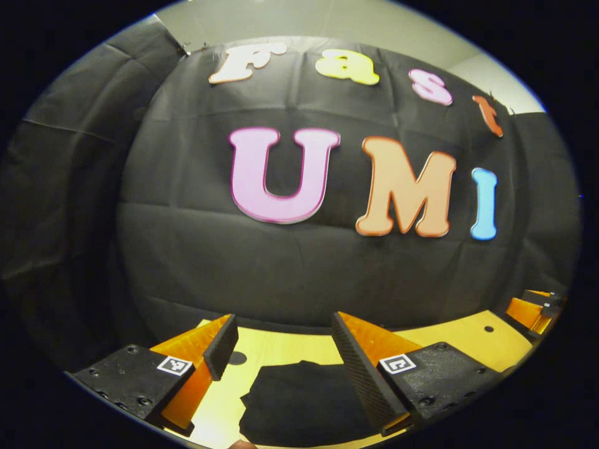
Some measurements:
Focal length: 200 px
point column 239, row 174 camera depth - 495 mm
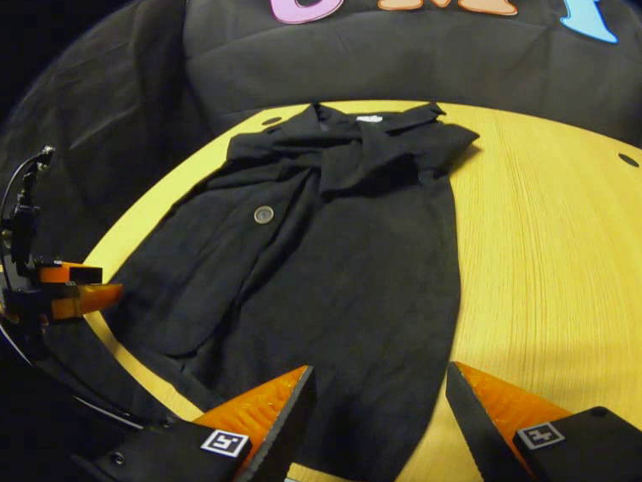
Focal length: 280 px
point column 178, row 193 camera depth - 431 mm
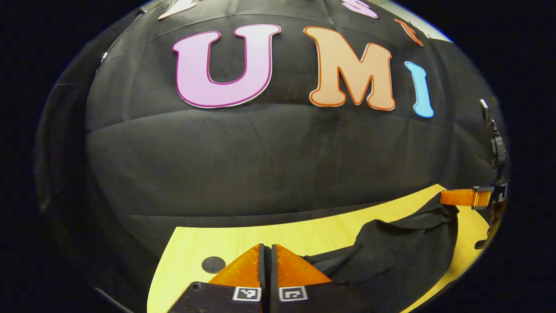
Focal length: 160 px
point column 188, row 180 camera depth - 383 mm
